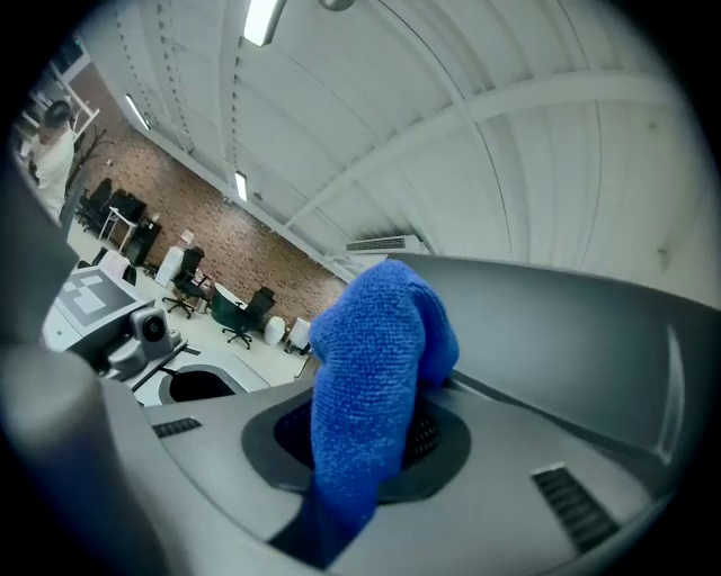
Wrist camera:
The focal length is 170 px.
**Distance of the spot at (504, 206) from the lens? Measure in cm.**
Roughly 98.7 centimeters.

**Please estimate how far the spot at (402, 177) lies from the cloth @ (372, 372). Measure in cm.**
Roughly 164.2 centimeters.

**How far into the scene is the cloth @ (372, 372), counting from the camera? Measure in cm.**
Roughly 5.6 centimeters.

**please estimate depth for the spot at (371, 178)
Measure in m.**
Roughly 1.503 meters.

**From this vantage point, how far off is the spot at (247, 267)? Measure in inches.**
Roughly 126.3 inches.

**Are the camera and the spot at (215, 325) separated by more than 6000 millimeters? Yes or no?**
No.

